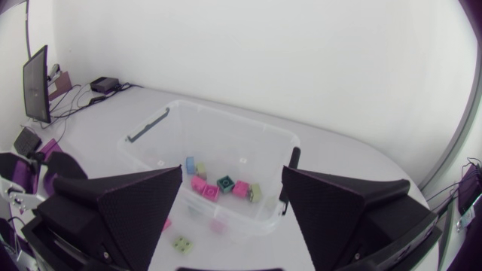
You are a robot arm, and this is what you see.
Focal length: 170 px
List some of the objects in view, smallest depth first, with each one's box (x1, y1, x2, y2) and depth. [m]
1. clear plastic storage bin: [118, 100, 300, 236], 0.347 m
2. light green toy block: [249, 184, 262, 202], 0.350 m
3. pink toy block: [203, 184, 220, 202], 0.360 m
4. pink toy block: [191, 176, 207, 193], 0.364 m
5. pink toy block: [232, 180, 249, 198], 0.373 m
6. light green toy block: [196, 163, 207, 180], 0.401 m
7. blue toy block: [186, 157, 196, 175], 0.420 m
8. small black box: [90, 77, 119, 94], 0.764 m

